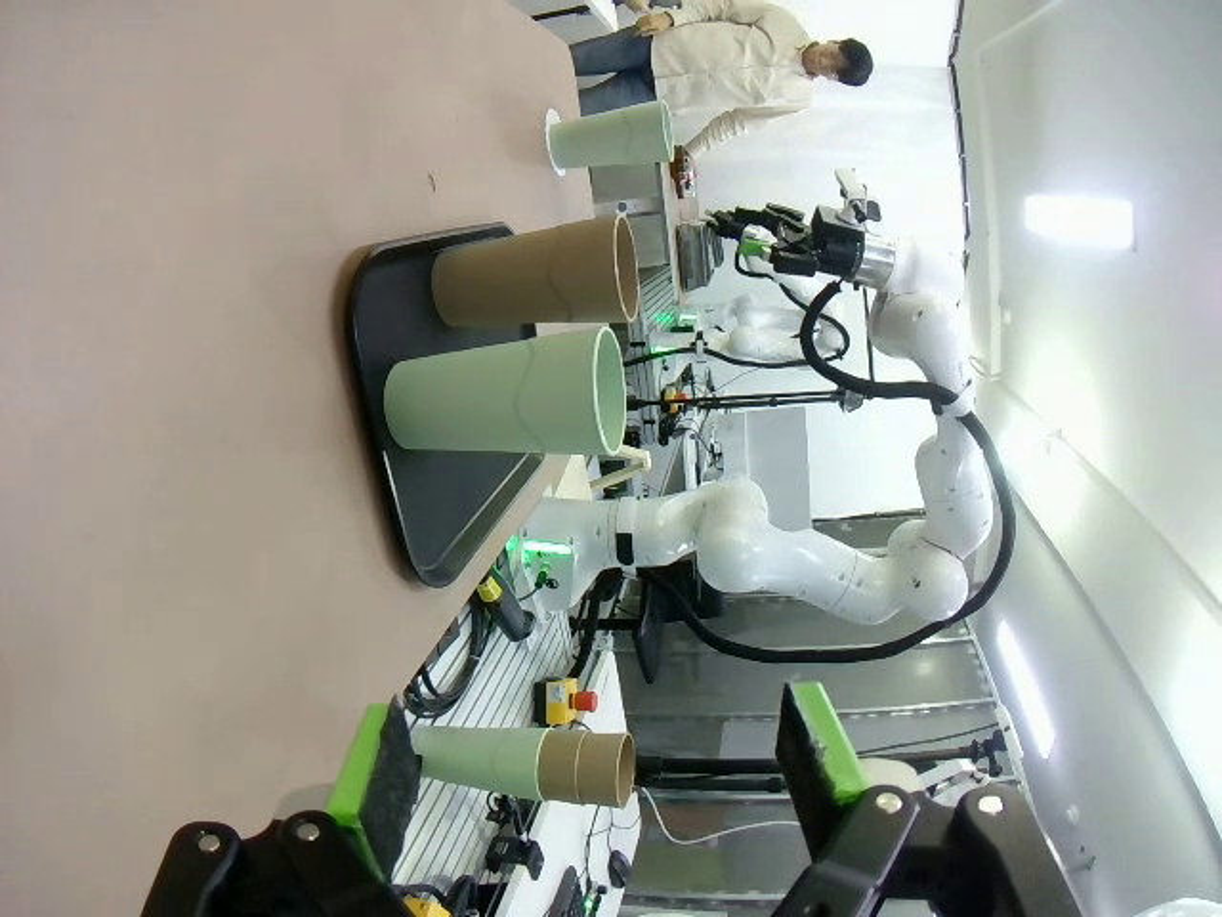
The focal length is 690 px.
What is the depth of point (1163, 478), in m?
1.841
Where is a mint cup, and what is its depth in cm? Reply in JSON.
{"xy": [545, 392], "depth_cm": 41.8}
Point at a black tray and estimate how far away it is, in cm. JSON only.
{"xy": [447, 497], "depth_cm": 59.7}
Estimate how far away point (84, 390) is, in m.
0.231
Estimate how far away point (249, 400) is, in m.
0.339
